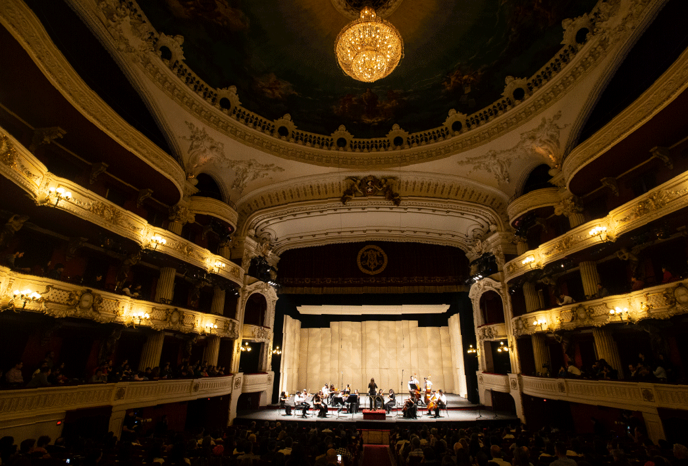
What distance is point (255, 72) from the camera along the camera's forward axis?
48.0 ft

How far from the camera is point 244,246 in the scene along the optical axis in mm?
18062

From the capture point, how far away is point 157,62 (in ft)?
40.9

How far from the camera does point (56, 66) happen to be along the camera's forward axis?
8.51 metres

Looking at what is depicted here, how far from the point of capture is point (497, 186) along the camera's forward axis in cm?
1681

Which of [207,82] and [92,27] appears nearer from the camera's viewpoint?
[92,27]

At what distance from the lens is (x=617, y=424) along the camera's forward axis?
11.1 metres

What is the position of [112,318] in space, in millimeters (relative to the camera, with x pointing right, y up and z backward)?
(-7061, -2605, -10891)

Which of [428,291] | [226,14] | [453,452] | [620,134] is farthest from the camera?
[428,291]

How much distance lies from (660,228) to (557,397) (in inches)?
256

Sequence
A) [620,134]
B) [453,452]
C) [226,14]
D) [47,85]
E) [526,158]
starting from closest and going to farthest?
[453,452] < [47,85] < [620,134] < [226,14] < [526,158]

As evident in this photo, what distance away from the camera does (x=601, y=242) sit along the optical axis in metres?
11.2

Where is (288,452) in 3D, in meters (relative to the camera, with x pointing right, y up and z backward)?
(-1.07, -4.26, -6.91)

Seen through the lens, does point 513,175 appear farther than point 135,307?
Yes

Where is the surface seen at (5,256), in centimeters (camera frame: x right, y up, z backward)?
(-807, -56, -850)

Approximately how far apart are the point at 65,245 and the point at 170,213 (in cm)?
393

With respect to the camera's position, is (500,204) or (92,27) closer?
(92,27)

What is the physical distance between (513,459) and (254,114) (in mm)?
14975

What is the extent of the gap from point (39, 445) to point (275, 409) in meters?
13.0

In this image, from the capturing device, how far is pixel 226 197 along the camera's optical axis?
17.3m

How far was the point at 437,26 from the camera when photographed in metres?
13.2

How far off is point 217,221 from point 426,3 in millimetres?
12062

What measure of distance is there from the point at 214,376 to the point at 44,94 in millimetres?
11106
